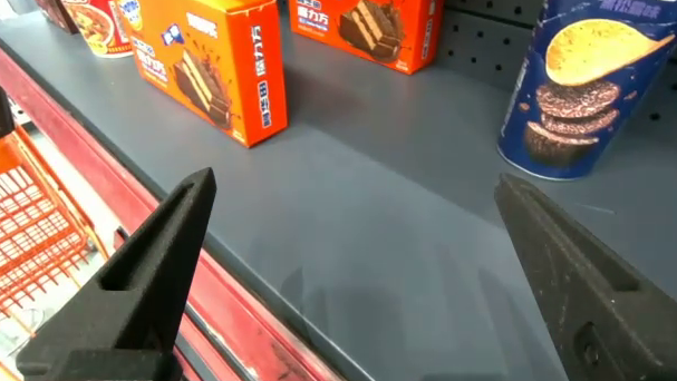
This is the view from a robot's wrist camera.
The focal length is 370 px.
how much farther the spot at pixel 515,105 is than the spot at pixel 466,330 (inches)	3.0
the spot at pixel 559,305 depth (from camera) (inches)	3.7
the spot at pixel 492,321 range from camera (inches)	7.9
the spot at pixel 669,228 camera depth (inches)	9.7
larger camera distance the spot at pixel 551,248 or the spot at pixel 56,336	spot at pixel 551,248
